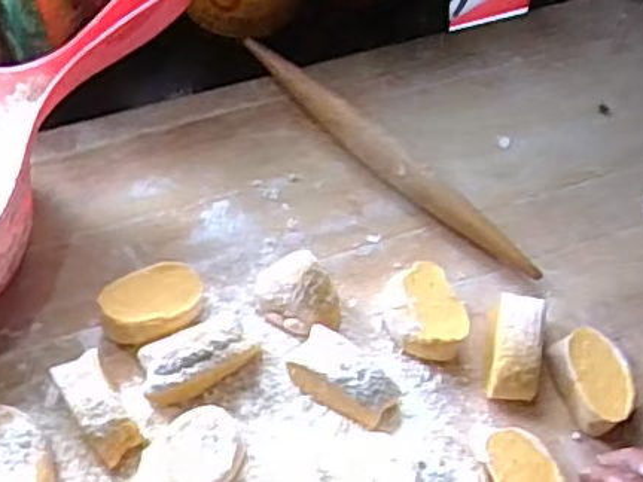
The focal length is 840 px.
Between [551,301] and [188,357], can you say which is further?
[551,301]

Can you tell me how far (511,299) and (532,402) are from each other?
62mm

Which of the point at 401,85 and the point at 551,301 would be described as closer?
the point at 551,301

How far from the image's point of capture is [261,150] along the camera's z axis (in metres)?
0.573

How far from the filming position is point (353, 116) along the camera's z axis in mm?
563

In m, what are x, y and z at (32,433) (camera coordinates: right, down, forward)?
(-0.156, 0.104, 0.453)

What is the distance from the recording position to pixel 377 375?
0.471 meters

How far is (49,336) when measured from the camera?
50.7 centimetres

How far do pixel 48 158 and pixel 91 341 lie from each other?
0.132 meters

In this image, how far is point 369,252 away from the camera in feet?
1.771

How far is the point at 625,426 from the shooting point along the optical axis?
0.485 m

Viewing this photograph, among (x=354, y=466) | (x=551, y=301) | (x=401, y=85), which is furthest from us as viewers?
(x=401, y=85)

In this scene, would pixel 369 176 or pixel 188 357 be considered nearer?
pixel 188 357

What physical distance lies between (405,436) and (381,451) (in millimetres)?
17

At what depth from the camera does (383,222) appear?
554 mm

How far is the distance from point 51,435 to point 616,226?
375mm

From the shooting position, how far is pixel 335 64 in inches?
24.06

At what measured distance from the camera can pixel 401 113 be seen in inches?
23.47

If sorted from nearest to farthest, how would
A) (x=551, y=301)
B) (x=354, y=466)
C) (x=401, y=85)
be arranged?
1. (x=354, y=466)
2. (x=551, y=301)
3. (x=401, y=85)

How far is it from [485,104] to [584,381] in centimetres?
21.6

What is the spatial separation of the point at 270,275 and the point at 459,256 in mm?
124

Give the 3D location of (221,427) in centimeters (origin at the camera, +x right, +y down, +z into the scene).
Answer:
(-5.5, 10.2, 46.1)

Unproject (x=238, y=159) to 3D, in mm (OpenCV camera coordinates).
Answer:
(-56, -55, 569)
